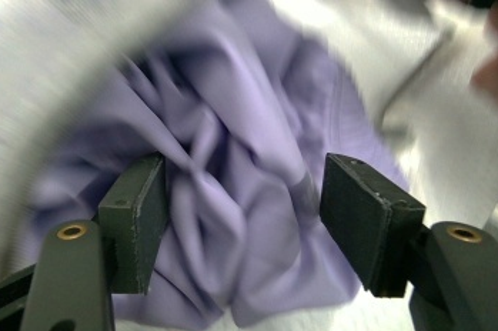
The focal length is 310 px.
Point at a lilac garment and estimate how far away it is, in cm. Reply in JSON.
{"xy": [237, 100], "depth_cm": 9.5}
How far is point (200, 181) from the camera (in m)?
0.097
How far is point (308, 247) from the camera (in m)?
0.108
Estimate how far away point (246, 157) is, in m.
0.099
